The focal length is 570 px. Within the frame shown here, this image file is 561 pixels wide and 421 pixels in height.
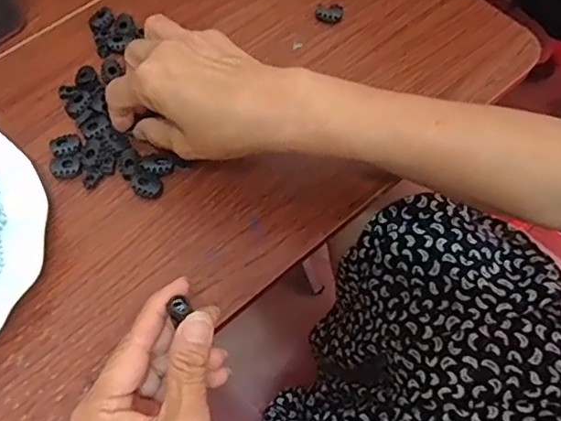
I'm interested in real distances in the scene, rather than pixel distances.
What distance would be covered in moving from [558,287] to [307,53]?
274mm

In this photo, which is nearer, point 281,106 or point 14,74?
point 281,106

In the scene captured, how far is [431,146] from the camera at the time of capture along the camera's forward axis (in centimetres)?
34.5

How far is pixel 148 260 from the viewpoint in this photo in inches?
14.91

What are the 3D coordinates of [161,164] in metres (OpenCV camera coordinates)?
(-0.086, -0.033, 0.396)

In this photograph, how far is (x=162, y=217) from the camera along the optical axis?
1.281ft

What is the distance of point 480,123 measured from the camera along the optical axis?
35.0 cm

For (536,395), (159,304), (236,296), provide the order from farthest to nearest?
(536,395), (236,296), (159,304)

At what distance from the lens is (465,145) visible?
1.138 feet

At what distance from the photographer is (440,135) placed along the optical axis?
344 millimetres

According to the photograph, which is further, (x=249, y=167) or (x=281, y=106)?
(x=249, y=167)

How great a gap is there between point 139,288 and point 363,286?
271mm

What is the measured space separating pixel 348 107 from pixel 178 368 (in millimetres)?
174

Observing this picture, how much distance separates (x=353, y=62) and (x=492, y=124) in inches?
5.68

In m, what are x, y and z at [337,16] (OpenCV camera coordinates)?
(0.045, -0.160, 0.473)

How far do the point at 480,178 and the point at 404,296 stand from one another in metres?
0.204

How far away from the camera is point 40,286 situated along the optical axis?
36.2 cm

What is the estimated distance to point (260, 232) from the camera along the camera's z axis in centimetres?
39.0

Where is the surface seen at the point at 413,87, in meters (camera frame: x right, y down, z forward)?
(0.101, -0.096, 0.456)

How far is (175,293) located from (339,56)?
25.4 cm

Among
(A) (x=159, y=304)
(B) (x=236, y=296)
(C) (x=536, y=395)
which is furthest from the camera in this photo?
(C) (x=536, y=395)

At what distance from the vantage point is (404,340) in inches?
20.61
